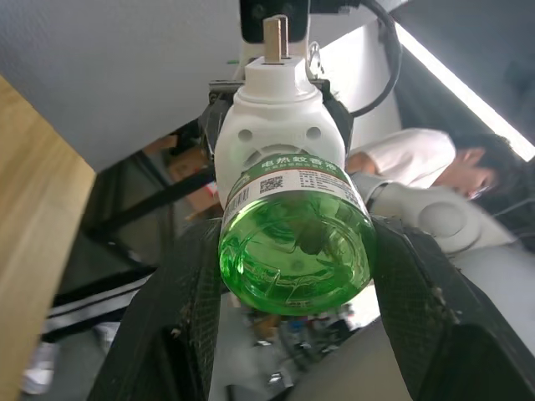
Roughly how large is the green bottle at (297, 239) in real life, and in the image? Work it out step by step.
Actual span: about 4.5 cm
Edge pixels: (297, 154), (297, 314)
Span in pixels = 314 - 154 = 160 px
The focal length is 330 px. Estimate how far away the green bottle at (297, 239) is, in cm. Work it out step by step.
Depth = focal length * actual span / span in pixels = 330 * 4.5 / 160 = 9.3 cm
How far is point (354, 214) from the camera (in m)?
0.082
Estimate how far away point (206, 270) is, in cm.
7.5
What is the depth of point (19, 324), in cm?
30.0
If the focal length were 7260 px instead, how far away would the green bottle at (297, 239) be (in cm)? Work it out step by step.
Depth = focal length * actual span / span in pixels = 7260 * 4.5 / 160 = 204.2 cm
